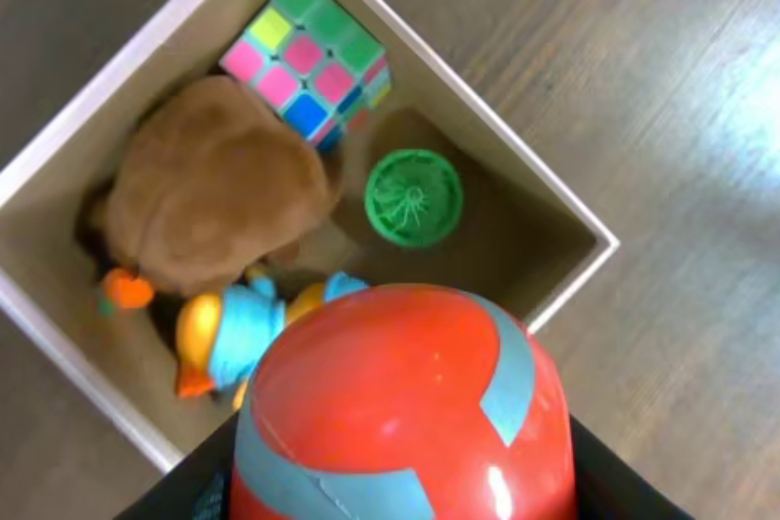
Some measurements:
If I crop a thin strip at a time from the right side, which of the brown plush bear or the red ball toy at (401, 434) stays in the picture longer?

the brown plush bear

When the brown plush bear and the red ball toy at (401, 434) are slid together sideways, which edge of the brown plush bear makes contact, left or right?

right

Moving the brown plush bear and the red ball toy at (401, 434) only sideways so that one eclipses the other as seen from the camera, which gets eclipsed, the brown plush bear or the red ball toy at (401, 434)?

the brown plush bear

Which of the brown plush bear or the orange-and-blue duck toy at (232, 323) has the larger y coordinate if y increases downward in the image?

the orange-and-blue duck toy

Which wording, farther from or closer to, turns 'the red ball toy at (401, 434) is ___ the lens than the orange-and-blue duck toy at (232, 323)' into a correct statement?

closer to

